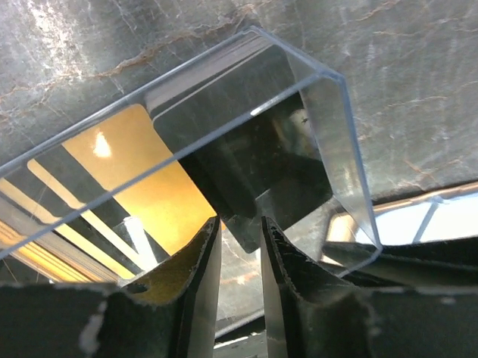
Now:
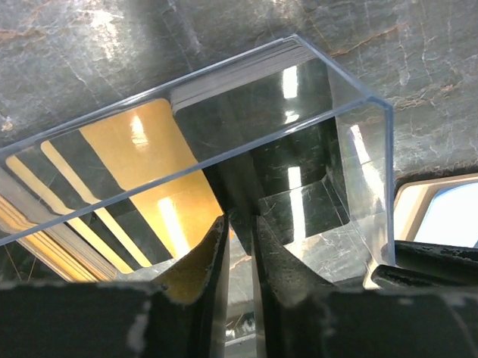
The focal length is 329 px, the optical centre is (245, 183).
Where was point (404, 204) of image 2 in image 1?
[336, 231]
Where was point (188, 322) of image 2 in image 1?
on the gripper
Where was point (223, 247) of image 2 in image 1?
on the gripper
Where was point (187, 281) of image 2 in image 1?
on the gripper
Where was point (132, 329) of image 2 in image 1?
on the gripper
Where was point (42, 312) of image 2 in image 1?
on the gripper
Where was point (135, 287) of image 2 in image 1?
on the gripper
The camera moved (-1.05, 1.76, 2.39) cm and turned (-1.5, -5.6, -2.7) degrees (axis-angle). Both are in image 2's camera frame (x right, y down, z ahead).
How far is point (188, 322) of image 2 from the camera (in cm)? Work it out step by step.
Same point in image 1: it moves with the camera, so can't triangulate
Depth ≈ 4.5 cm
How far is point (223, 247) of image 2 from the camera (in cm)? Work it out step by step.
Same point in image 1: it moves with the camera, so can't triangulate
Depth ≈ 10.7 cm
